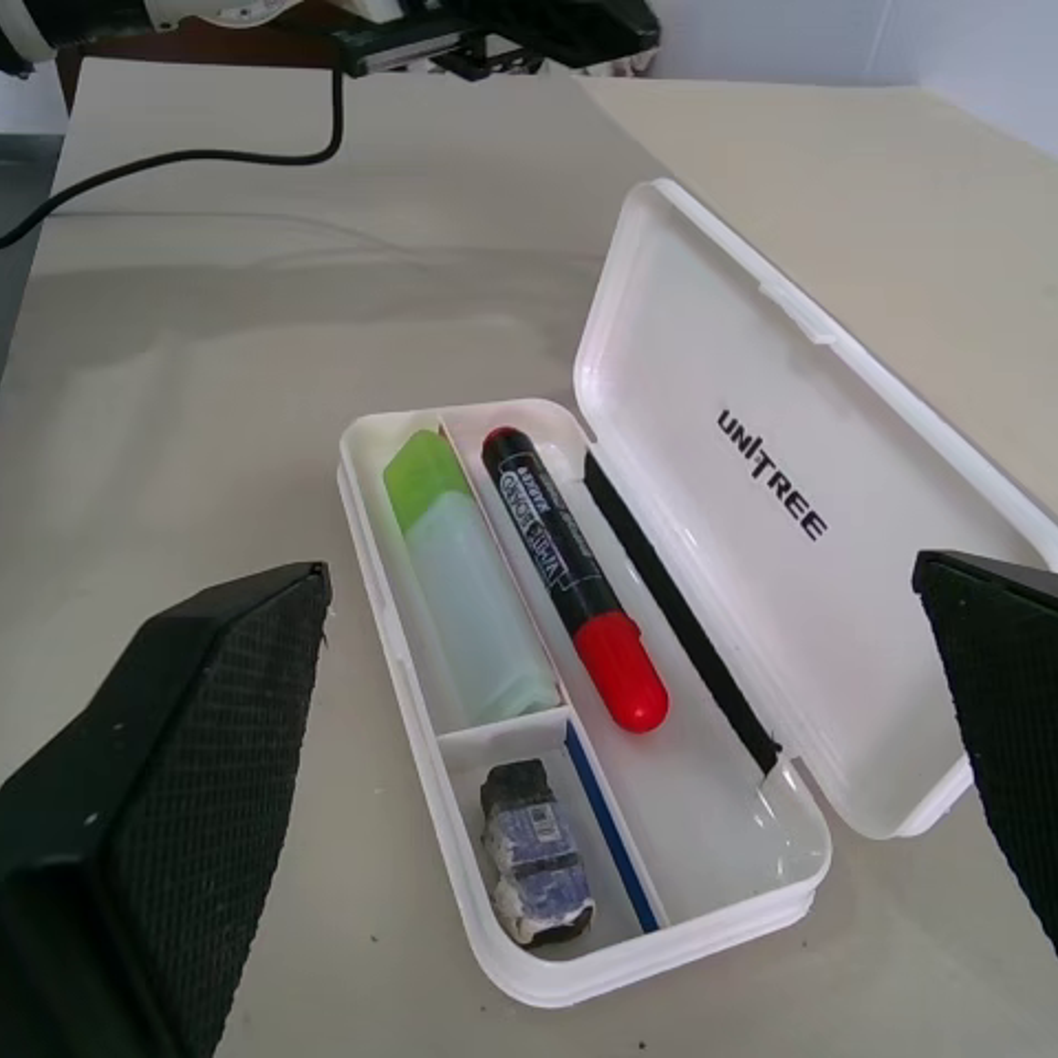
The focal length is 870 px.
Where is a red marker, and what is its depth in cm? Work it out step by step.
Pixel: (605, 633)
Opposite edges: (550, 591), (599, 567)
Size in pixels = sqrt((599 - 550)^2 + (591 - 567)^2) = 55 px
Real size: about 1.6 cm
Distance = focal length * real size / size in pixels = 870 * 1.6 / 55 = 25.3 cm
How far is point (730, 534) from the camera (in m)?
0.256
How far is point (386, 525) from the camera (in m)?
0.284
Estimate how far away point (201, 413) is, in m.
0.331
